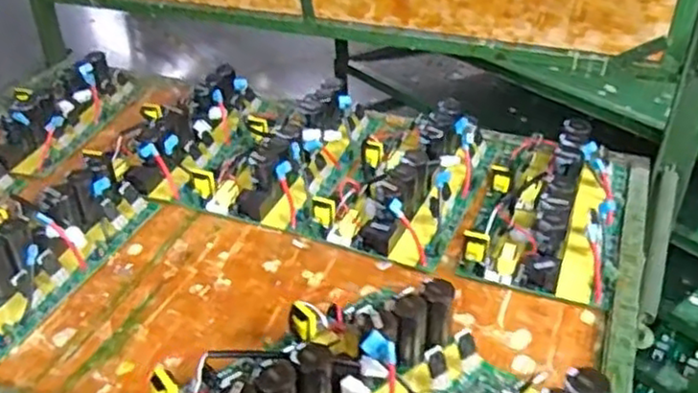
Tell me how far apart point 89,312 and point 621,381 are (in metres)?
0.447

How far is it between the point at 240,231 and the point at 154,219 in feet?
0.313

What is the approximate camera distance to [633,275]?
0.603 m

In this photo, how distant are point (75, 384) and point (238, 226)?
0.232m

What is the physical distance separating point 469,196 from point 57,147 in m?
0.500

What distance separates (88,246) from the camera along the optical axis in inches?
26.18

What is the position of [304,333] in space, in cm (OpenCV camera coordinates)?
(-3.5, 10.9, 53.6)

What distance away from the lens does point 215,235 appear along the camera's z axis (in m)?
0.692

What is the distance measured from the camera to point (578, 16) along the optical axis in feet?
2.322

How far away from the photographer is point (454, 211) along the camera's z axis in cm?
70.9

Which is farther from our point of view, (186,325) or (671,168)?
(671,168)

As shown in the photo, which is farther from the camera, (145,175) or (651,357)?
(651,357)

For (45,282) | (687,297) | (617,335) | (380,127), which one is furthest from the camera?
(687,297)

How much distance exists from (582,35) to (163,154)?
1.553 ft

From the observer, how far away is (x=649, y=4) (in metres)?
0.669

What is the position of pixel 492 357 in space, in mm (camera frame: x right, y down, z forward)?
(116, 130, 545)

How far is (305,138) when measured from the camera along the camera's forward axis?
76.8 centimetres

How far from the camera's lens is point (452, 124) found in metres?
0.776

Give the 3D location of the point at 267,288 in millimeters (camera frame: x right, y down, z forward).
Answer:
(-76, 84, 622)

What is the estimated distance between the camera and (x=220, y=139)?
839 mm

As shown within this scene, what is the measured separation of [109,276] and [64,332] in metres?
0.075

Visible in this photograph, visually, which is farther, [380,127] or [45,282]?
[380,127]

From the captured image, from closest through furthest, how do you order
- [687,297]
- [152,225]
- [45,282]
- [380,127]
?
[45,282], [152,225], [380,127], [687,297]
